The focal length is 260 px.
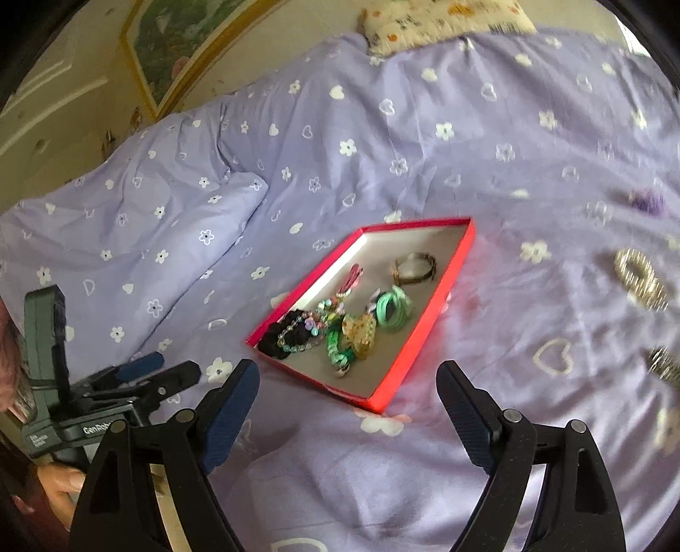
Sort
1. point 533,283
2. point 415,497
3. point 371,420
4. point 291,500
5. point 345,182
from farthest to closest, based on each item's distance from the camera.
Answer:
point 345,182, point 533,283, point 371,420, point 291,500, point 415,497

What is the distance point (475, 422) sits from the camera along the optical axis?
7.1 centimetres

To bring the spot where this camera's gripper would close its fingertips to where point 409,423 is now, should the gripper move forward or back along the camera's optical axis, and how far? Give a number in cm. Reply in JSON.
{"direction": "forward", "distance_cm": 4.2}

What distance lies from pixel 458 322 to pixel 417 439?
0.408 ft

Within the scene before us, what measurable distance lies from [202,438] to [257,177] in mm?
880

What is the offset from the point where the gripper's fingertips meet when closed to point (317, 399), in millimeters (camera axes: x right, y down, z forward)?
(-24, 53, 73)

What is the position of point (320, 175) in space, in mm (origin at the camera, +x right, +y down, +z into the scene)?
(-67, -308, 647)

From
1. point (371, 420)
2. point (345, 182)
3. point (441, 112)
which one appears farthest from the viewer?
point (345, 182)

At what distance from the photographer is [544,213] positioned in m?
0.285

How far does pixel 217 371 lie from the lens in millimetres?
314

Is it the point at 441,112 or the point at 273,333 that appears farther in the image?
the point at 441,112

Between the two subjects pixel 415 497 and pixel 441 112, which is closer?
pixel 415 497

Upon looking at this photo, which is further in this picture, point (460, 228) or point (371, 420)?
point (460, 228)

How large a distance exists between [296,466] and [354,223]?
463mm

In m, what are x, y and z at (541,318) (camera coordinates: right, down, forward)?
(0.180, 0.025, 0.191)

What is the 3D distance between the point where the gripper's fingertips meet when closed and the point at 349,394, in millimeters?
74

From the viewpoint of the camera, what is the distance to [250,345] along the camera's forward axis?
0.325m

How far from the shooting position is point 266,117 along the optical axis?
2.094 feet

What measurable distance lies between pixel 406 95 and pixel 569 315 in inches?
21.89

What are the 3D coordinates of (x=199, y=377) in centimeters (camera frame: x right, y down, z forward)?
(-11.1, 6.6, 16.9)

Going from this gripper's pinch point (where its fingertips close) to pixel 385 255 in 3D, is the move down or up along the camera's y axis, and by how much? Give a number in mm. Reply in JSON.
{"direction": "up", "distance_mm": 92}

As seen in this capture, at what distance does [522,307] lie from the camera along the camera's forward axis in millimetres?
212

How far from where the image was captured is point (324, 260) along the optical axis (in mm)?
417

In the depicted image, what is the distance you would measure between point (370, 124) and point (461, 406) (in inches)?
24.74

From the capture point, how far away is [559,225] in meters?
0.256

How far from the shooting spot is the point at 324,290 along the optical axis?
0.399m

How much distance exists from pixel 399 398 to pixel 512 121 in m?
0.575
